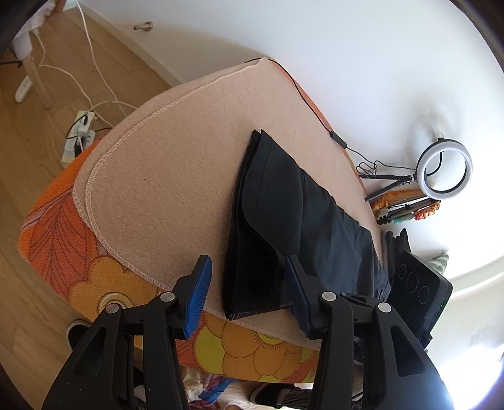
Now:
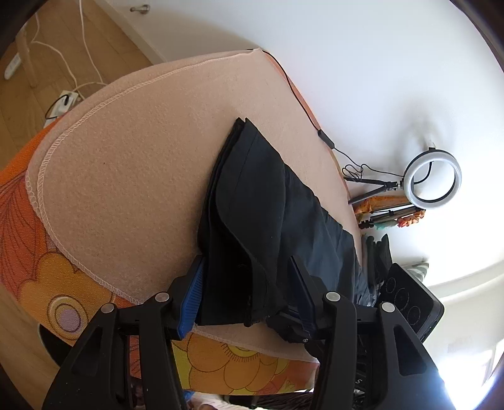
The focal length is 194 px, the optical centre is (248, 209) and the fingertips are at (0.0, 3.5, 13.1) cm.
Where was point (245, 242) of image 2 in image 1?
[270, 240]
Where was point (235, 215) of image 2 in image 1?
[260, 217]
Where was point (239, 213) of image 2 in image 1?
[263, 215]
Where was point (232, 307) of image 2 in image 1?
[259, 298]
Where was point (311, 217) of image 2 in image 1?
[328, 216]
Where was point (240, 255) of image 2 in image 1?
[266, 251]
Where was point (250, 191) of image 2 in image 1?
[271, 195]
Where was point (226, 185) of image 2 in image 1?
[249, 192]
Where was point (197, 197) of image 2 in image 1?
[226, 203]
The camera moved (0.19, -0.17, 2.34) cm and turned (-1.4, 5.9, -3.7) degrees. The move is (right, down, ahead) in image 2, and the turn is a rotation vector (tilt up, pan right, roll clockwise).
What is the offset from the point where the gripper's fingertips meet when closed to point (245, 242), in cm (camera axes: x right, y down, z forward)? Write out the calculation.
In image 1: (270, 240)
Lens distortion: small
With the camera's turn undone = (270, 240) rotated by (1.4, -5.9, 3.7) degrees = (248, 236)
Parallax in y = 236 - 242 = -6 px, too small to triangulate
Estimated depth ≈ 14.8 cm
Right of the camera = (x - centre x) × depth / focal length = (245 - 248) × 14.8 / 194 = -0.2 cm
Down from the camera = (y - centre y) × depth / focal length = (242 - 209) × 14.8 / 194 = 2.5 cm
Offset = (right, down, depth) - fingertips = (-0.2, 2.5, 14.8) - (0.0, 3.5, 13.1) = (-0.2, -1.0, 1.7) cm
Between the fingers? no
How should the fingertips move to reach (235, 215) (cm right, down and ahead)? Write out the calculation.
In image 1: (260, 217)
Lens distortion: small
With the camera's turn undone = (260, 217) rotated by (1.4, -5.9, 3.7) degrees = (240, 212)
Parallax in x = 240 - 235 = 5 px, too small to triangulate
Estimated depth ≈ 15.0 cm
Right of the camera = (x - centre x) × depth / focal length = (235 - 248) × 15.0 / 194 = -1.0 cm
Down from the camera = (y - centre y) × depth / focal length = (215 - 209) × 15.0 / 194 = 0.5 cm
Offset = (right, down, depth) - fingertips = (-1.0, 0.5, 15.0) - (0.0, 3.5, 13.1) = (-1.0, -3.0, 1.9) cm
Between the fingers? no
